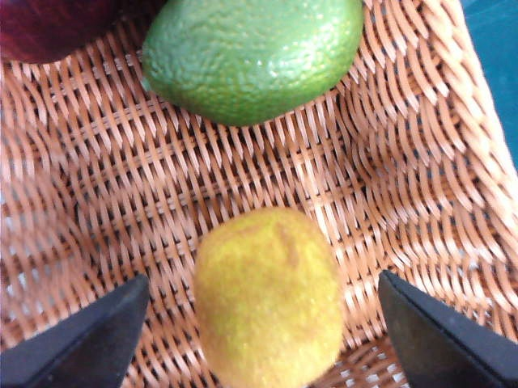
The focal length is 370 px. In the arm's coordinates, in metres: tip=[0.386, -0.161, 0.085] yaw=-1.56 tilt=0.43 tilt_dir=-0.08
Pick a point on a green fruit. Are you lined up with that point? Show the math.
Green fruit: pixel (238, 62)
Where the gripper would land: (268, 282)
Error right in the image: about -0.009 m
Error up in the image: about 0.073 m
Image right, in the arm's axes = (cos(yaw), sin(yaw)) = (cos(-1.56), sin(-1.56)) = (0.011, -1.000)
Image up, in the arm's axes = (-sin(yaw), cos(yaw)) = (1.000, 0.011)
Move = error right * image right + error up * image up = -0.009 * (0.011, -1.000) + 0.073 * (1.000, 0.011) = (0.073, 0.010) m
Target = tip + move = (0.386, -0.161) + (0.073, 0.010) = (0.459, -0.151) m
Length of the move = sqrt(0.073^2 + 0.010^2) = 0.074 m
Lined up (within 0.02 m)? 0.074 >= 0.02, so no
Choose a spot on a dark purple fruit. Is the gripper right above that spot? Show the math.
Dark purple fruit: pixel (42, 30)
Where the gripper would land: (268, 282)
Error right in the image: about -0.078 m
Error up in the image: about 0.089 m
Image right, in the arm's axes = (cos(yaw), sin(yaw)) = (cos(-1.56), sin(-1.56)) = (0.011, -1.000)
Image up, in the arm's axes = (-sin(yaw), cos(yaw)) = (1.000, 0.011)
Move = error right * image right + error up * image up = -0.078 * (0.011, -1.000) + 0.089 * (1.000, 0.011) = (0.088, 0.079) m
Target = tip + move = (0.386, -0.161) + (0.088, 0.079) = (0.474, -0.082) m
Length of the move = sqrt(0.088^2 + 0.079^2) = 0.118 m
Lined up (within 0.02 m)? 0.118 >= 0.02, so no
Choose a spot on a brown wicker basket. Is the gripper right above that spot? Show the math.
Brown wicker basket: pixel (117, 178)
Where the gripper would land: (268, 282)
Error right in the image: about -0.067 m
Error up in the image: about 0.041 m
Image right, in the arm's axes = (cos(yaw), sin(yaw)) = (cos(-1.56), sin(-1.56)) = (0.011, -1.000)
Image up, in the arm's axes = (-sin(yaw), cos(yaw)) = (1.000, 0.011)
Move = error right * image right + error up * image up = -0.067 * (0.011, -1.000) + 0.041 * (1.000, 0.011) = (0.040, 0.067) m
Target = tip + move = (0.386, -0.161) + (0.040, 0.067) = (0.426, -0.094) m
Length of the move = sqrt(0.040^2 + 0.067^2) = 0.078 m
Lined up (within 0.02 m)? 0.078 >= 0.02, so no
